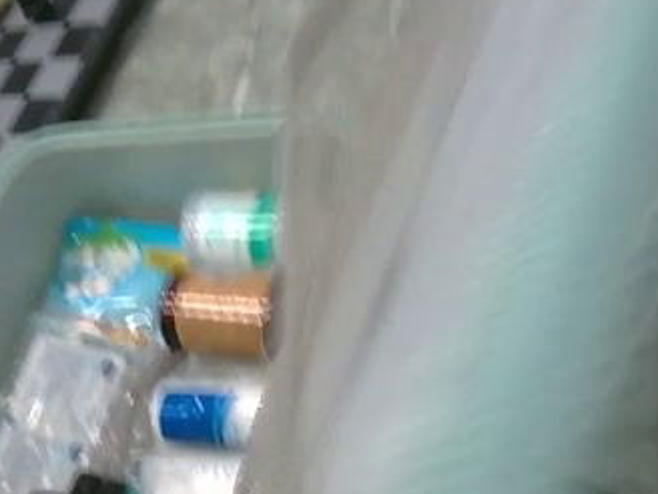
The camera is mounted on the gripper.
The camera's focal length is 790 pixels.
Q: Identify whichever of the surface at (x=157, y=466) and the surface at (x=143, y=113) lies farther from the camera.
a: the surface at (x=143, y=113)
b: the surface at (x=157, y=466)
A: a: the surface at (x=143, y=113)
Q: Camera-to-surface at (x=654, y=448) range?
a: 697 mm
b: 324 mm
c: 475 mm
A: b: 324 mm
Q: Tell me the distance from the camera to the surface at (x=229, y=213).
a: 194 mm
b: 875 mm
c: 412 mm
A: c: 412 mm
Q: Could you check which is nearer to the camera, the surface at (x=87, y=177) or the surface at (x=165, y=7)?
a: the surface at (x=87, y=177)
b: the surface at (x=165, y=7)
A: a: the surface at (x=87, y=177)
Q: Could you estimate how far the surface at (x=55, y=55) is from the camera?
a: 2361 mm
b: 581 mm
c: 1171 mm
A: b: 581 mm
